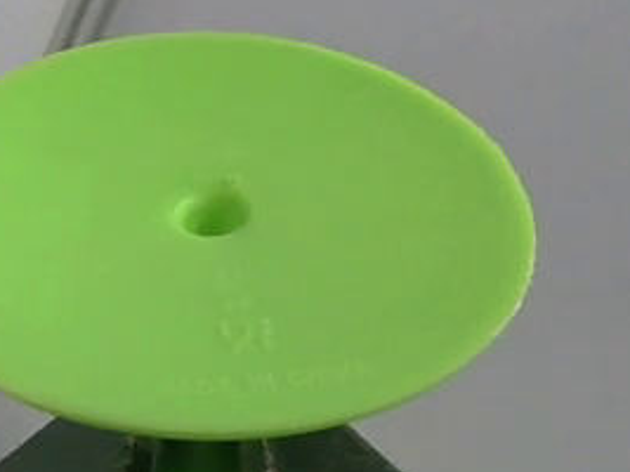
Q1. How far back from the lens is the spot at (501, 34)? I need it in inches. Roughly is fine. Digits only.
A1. 27

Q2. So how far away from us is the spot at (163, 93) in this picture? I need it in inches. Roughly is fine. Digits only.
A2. 5

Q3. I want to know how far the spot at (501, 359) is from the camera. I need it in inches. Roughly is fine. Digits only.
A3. 29

